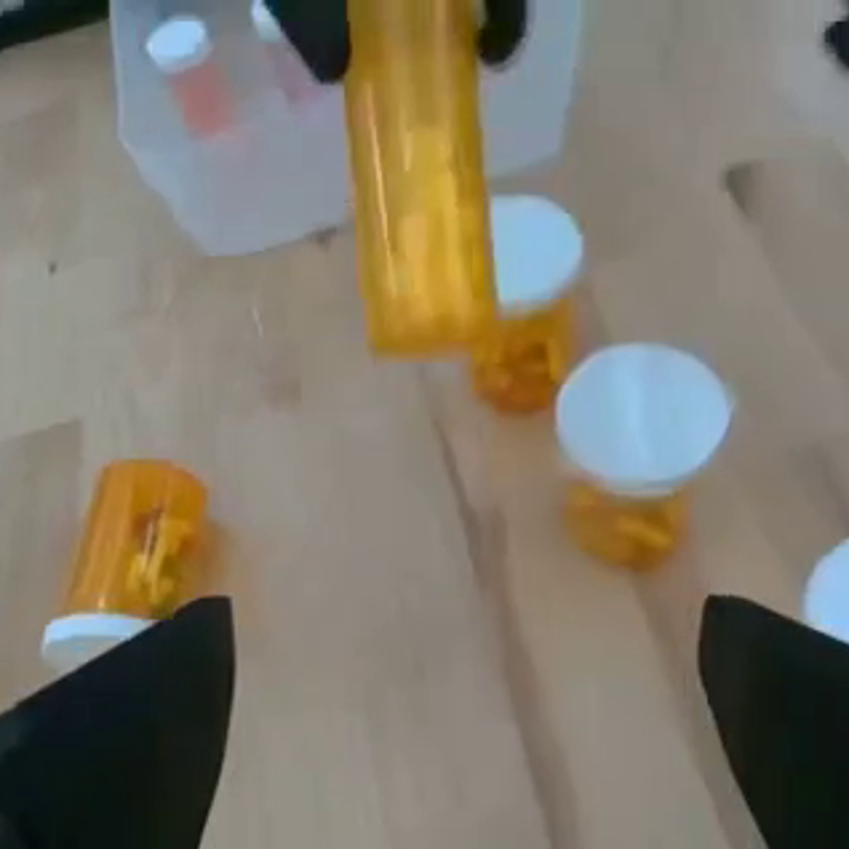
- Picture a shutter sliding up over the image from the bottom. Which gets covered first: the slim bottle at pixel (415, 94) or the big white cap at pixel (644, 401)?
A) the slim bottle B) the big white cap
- B
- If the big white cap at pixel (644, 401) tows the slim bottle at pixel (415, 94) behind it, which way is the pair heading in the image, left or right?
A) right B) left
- A
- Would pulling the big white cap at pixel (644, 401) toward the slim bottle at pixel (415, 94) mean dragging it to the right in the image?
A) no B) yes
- A
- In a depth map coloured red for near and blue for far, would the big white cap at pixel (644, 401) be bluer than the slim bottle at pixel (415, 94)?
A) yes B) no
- A
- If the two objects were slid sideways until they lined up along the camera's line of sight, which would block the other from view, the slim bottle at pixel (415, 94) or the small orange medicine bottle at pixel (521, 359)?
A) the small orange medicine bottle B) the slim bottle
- B
